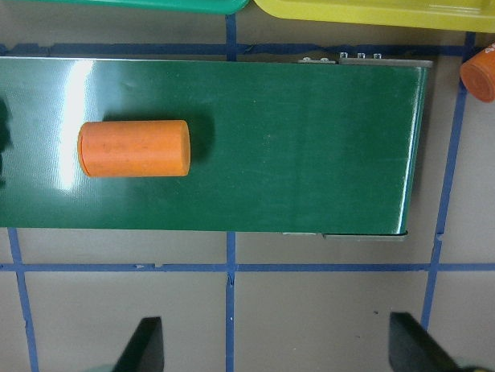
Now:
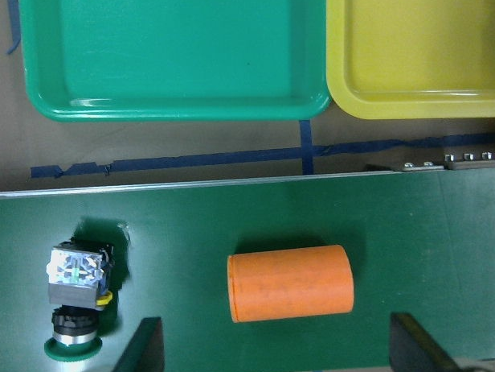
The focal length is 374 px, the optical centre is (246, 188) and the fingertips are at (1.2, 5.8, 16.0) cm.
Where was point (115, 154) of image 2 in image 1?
[56, 37]
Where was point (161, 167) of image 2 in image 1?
[98, 52]
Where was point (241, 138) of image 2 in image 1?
[171, 31]
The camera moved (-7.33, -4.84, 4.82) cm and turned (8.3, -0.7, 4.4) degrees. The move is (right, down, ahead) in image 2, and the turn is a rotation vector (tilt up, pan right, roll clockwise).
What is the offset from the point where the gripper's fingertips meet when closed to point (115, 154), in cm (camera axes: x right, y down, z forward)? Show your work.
In image 1: (56, 37)
Lens distortion: small
Corrected for the turn = (56, 37) rotated by (-8.3, 0.7, -4.4) degrees = (61, 111)
Disparity in x = 61 - 115 = -54 px
Pixels from centre = 61 - 246 = -185 px
Depth = (focal length * move right - pixels from centre * move ahead) / disparity = (374 * (-7.33) - (-185) * 4.82) / (-54) = (-2741.42 - (-891.7)) / (-54) = -1849.72 / (-54) = 34.3 cm
Right of the camera = (x - centre x) * depth / focal length = (115 - 246) * 34.3 / 374 = -12.0 cm
Down from the camera = (y - centre y) * depth / focal length = (154 - 188) * 34.3 / 374 = -3.1 cm
From the fingertips = (right, down, depth) - fingertips = (-12.0, -3.1, 34.3) - (1.2, 5.8, 16.0) = (-13.2, -8.9, 18.3) cm
Between the fingers? no
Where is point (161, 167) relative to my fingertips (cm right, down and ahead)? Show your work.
In image 1: (98, 52)
Lens distortion: small
Corrected for the turn = (98, 52) rotated by (-8.3, 0.7, -4.4) degrees = (101, 122)
Disparity in x = 101 - 161 = -60 px
Pixels from centre = 101 - 246 = -145 px
Depth = (focal length * move right - pixels from centre * move ahead) / disparity = (374 * (-7.33) - (-145) * 4.82) / (-60) = (-2741.42 - (-698.9)) / (-60) = -2042.52 / (-60) = 34.0 cm
Right of the camera ~ -7.6 cm
Down from the camera ~ -2.0 cm
From the fingertips = (right, down, depth) - fingertips = (-7.6, -2.0, 34.0) - (1.2, 5.8, 16.0) = (-8.8, -7.8, 18.0) cm
Between the fingers? no
